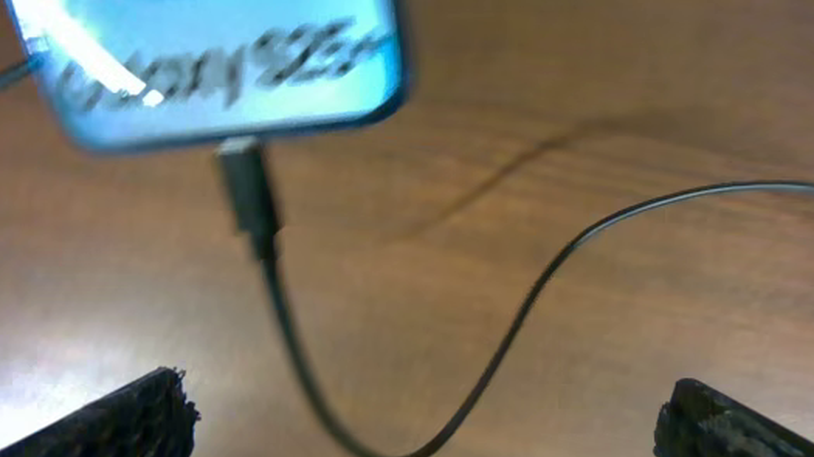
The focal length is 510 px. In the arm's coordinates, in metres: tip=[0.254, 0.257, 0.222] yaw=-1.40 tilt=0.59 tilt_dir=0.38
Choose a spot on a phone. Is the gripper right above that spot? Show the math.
Phone: at (208, 39)
Where the gripper would land: (480, 321)
Offset right in the image: about -0.037 m
Offset up in the image: about 0.065 m
Image right, in the arm's axes = (cos(yaw), sin(yaw)) = (cos(-1.40), sin(-1.40)) = (0.170, -0.985)
Image up, in the arm's axes = (-sin(yaw), cos(yaw)) = (0.985, 0.170)
Move = offset right * image right + offset up * image up = -0.037 * (0.170, -0.985) + 0.065 * (0.985, 0.170) = (0.058, 0.047) m
Goal = tip + move = (0.254, 0.257) + (0.058, 0.047) = (0.312, 0.304) m
Distance to move = sqrt(0.058^2 + 0.047^2) = 0.075 m
Lined up (within 0.02 m)? 0.075 >= 0.02, so no
